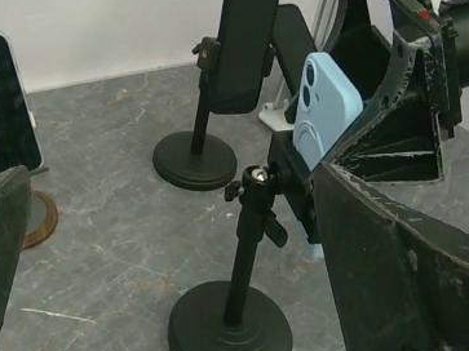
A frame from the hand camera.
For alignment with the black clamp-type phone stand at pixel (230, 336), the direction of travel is right.
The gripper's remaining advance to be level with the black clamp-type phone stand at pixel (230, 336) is 2 in.
